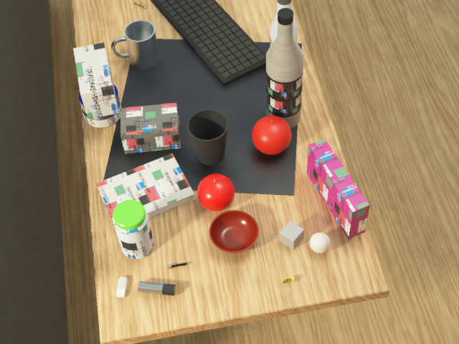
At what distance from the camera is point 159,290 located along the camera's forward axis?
4.760 feet

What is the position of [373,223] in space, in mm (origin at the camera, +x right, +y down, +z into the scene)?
(453, 162, 2442)

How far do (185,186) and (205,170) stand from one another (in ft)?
0.232

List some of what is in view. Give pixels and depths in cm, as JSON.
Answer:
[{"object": "plug", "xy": [122, 287], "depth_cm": 146.7}, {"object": "bowl", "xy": [234, 231], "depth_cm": 153.5}]

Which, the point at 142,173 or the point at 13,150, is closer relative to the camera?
the point at 142,173

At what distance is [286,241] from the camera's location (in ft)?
4.931

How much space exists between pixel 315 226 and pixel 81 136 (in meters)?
1.373

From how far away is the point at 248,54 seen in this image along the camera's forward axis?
1801 mm

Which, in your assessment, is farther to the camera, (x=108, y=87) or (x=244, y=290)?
(x=108, y=87)

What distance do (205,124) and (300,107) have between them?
8.19 inches

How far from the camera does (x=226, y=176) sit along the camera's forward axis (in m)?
1.619

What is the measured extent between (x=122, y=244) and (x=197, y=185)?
0.221 metres

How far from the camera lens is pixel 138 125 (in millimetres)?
1629

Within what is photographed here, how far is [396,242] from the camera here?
2.397m

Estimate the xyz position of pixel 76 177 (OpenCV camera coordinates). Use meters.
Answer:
(-0.514, 0.018, 2.601)

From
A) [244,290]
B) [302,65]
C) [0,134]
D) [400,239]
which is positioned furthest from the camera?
[400,239]

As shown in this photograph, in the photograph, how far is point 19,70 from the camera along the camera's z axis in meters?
2.209

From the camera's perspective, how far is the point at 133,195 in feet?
5.173
